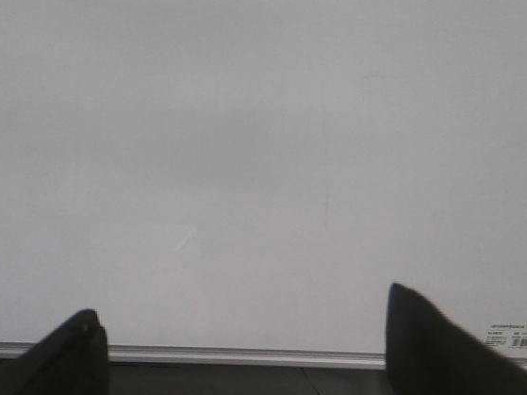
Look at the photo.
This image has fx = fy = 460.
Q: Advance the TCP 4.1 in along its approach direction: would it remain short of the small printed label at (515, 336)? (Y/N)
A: Y
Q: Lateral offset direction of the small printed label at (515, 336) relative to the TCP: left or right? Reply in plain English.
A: Horizontally, the small printed label at (515, 336) is offset from the gripper to the right.
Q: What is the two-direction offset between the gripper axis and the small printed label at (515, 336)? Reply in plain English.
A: The in-plane displacement from the gripper axis to the small printed label at (515, 336) amounts to 9.5 in right and 7.1 in down.
